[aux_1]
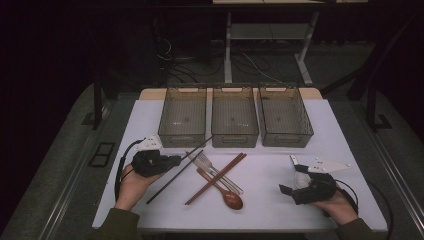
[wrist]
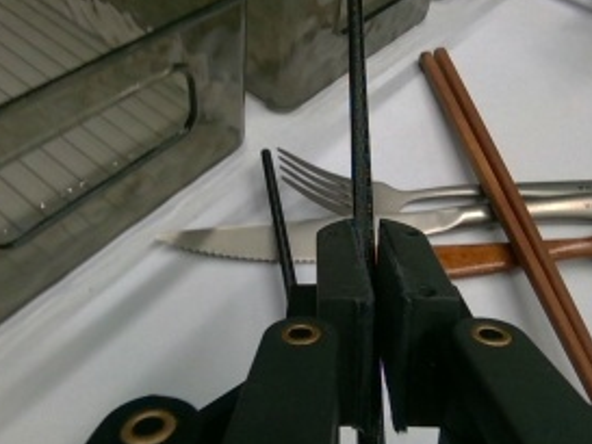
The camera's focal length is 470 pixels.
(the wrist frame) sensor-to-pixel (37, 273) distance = 17 cm
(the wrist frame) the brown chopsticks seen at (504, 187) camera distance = 21 cm
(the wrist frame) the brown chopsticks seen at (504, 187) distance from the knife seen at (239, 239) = 12 cm
